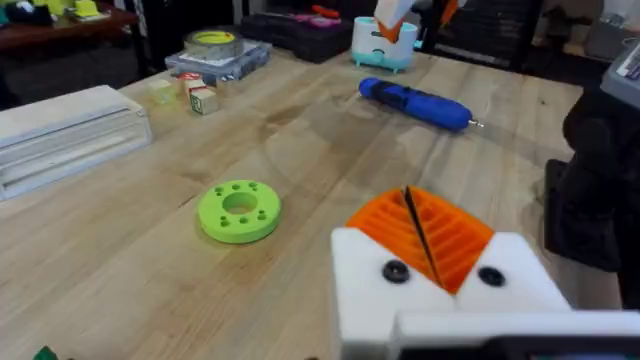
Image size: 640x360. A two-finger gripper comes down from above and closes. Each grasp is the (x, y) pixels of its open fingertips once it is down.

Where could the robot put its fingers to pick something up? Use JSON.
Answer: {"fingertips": [[222, 260], [240, 209]]}

